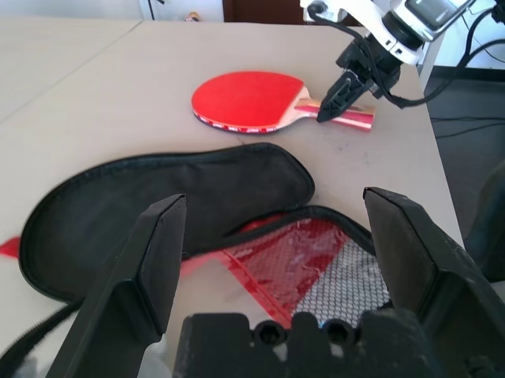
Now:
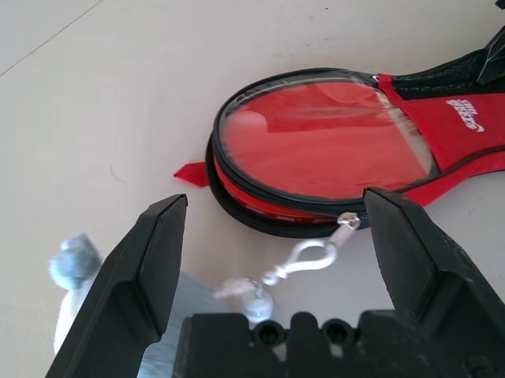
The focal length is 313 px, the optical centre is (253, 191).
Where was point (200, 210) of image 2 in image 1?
hidden
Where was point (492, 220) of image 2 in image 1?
hidden
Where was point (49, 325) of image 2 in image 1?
out of view
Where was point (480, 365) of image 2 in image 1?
on the gripper
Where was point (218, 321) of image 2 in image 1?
on the gripper
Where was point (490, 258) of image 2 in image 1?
hidden
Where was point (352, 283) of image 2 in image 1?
hidden
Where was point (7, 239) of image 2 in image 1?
out of view
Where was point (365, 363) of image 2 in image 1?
on the gripper
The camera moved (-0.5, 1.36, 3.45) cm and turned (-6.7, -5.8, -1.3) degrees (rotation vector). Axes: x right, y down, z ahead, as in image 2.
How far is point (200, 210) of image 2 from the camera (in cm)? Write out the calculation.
Same point in image 1: hidden, so can't triangulate
Estimated depth: about 24.3 cm
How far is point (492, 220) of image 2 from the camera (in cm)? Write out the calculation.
Same point in image 1: hidden, so can't triangulate
Estimated depth: about 22.7 cm
